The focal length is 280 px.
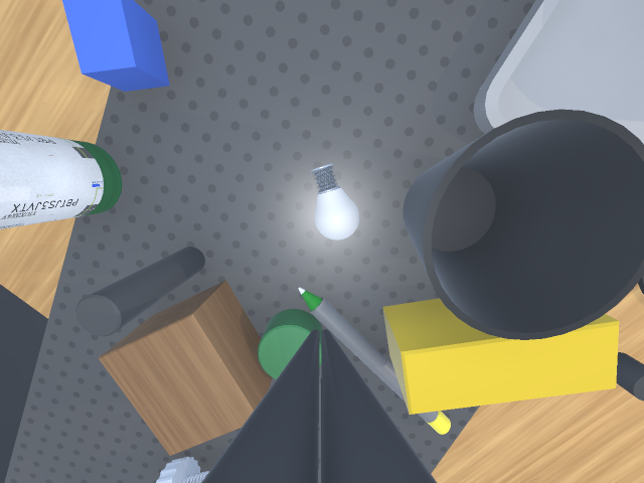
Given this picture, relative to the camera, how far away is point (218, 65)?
16.2 cm

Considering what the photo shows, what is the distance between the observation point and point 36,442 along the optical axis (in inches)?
8.92

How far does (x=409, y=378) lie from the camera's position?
0.471ft

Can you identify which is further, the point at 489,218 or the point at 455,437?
the point at 455,437

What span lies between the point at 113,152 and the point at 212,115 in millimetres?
67

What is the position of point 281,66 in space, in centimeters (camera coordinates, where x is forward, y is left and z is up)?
(16.1, 2.3, 9.9)

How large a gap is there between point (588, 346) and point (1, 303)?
1701mm

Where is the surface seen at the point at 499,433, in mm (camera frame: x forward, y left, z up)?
(215, -134, -145)

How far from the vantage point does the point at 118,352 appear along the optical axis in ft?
0.49

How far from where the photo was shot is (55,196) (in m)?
0.14

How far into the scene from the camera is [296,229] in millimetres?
182

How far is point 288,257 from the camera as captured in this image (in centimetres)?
18.6

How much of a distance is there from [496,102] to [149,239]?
0.22 meters

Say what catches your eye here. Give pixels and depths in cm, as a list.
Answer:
- cylinder [285, 339]: 17.4 cm
- cup [533, 223]: 14.5 cm
- marker [365, 352]: 18.6 cm
- bulb [333, 206]: 15.5 cm
- block [191, 369]: 15.0 cm

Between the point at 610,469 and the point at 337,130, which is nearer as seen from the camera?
the point at 337,130

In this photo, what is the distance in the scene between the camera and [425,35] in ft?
0.51

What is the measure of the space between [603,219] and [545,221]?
0.03 m

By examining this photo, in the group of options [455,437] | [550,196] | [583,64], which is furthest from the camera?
[455,437]
